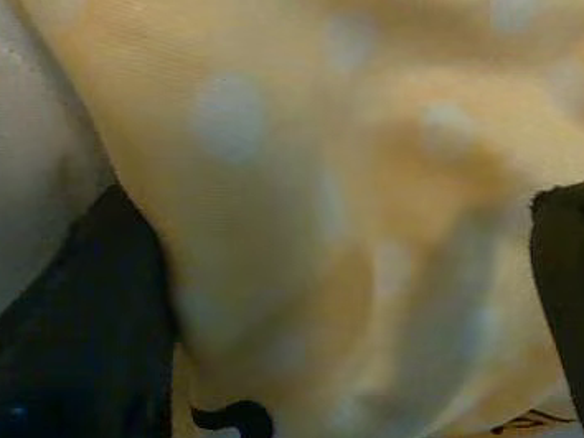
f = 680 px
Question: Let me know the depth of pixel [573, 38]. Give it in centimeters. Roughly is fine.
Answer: approx. 11cm

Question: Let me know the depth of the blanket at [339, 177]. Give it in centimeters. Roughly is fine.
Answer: approx. 10cm

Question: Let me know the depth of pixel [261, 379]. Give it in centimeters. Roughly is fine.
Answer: approx. 11cm

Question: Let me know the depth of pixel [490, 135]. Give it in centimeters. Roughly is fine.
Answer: approx. 11cm

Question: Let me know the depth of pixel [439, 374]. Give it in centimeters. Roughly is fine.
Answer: approx. 13cm

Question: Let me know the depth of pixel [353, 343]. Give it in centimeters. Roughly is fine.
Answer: approx. 11cm

